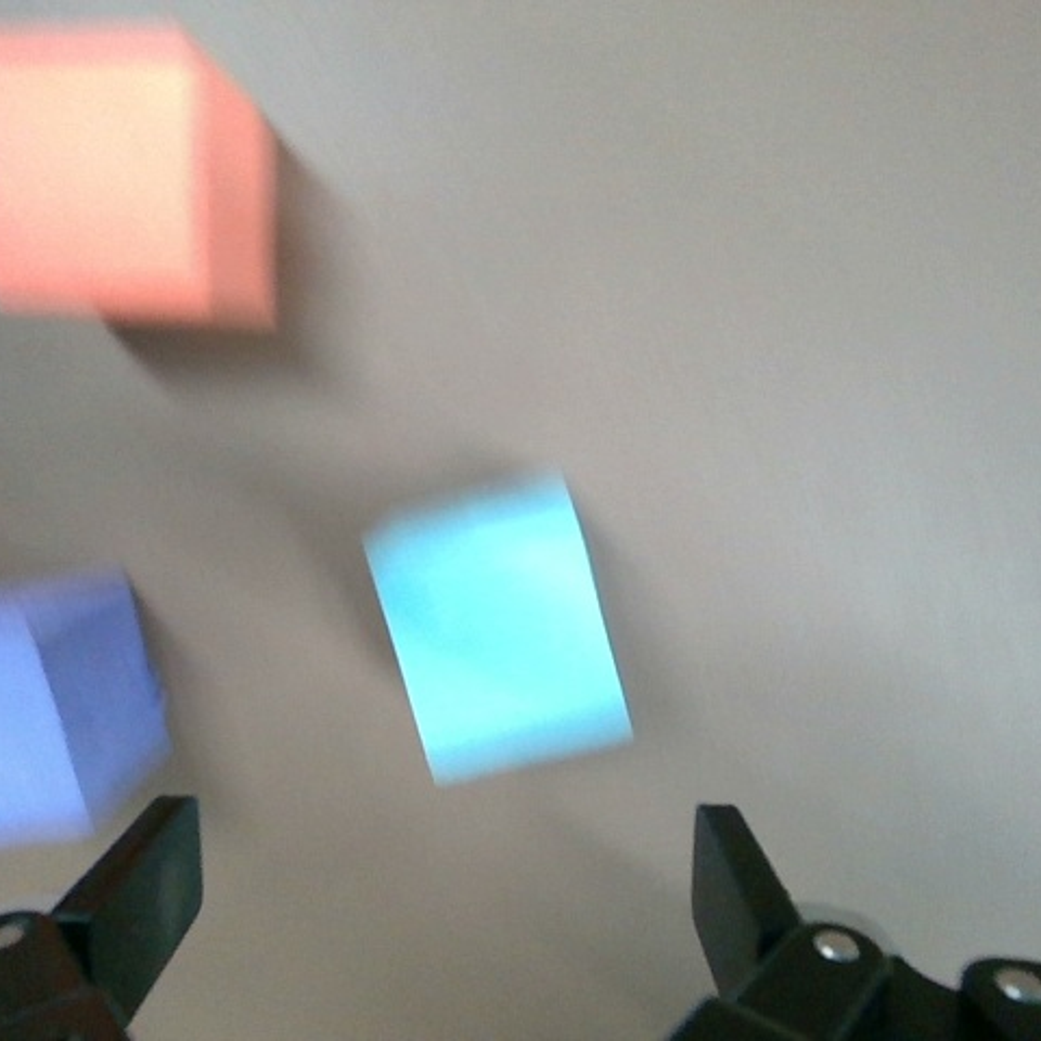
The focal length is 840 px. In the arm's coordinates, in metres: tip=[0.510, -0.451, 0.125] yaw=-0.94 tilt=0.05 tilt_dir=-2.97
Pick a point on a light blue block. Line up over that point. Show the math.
Light blue block: pixel (495, 632)
Going straight down, the gripper lands at: (471, 715)
Gap right in the image ≈ 0.007 m
Gap up in the image ≈ 0.025 m
Image right, in the arm's axes = (cos(yaw), sin(yaw)) = (cos(-0.94), sin(-0.94)) = (0.590, -0.808)
Image up, in the arm's axes = (-sin(yaw), cos(yaw)) = (0.808, 0.590)
Move = gap right × image right + gap up × image up = 0.007 × (0.590, -0.808) + 0.025 × (0.808, 0.590) = (0.024, 0.009) m
Target = tip + move = (0.510, -0.451) + (0.024, 0.009) = (0.534, -0.442) m
Distance to move = √(0.024² + 0.009²) = 0.026 m
Lined up before the move (within 0.02 m)? 0.026 ≥ 0.02, so no
